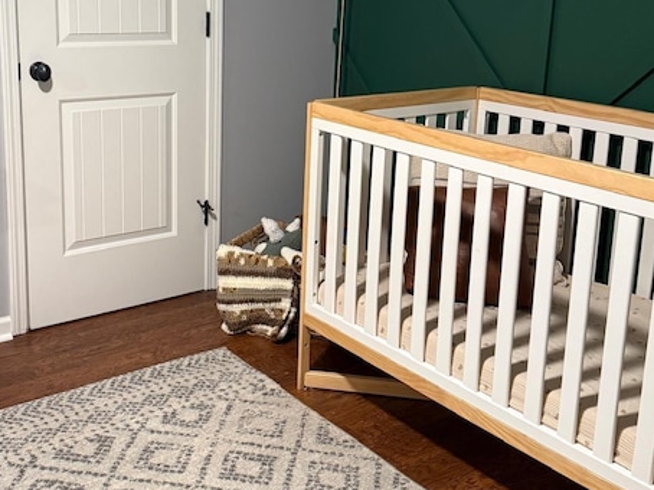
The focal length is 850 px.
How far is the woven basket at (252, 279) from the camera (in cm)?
287.9
